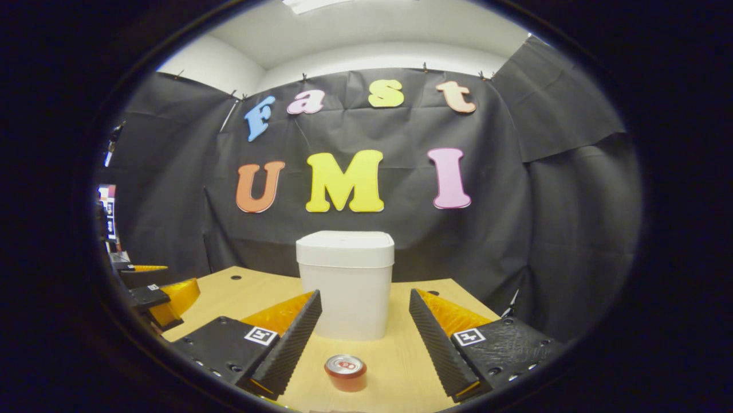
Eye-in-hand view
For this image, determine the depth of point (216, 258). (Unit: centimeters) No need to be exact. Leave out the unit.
77
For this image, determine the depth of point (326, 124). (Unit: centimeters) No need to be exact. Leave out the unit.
81
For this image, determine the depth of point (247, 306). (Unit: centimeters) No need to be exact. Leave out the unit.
44
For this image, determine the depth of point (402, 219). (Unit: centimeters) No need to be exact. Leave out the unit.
74
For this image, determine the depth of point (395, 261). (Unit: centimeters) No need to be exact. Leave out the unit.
73
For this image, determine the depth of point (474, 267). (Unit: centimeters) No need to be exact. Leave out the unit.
71
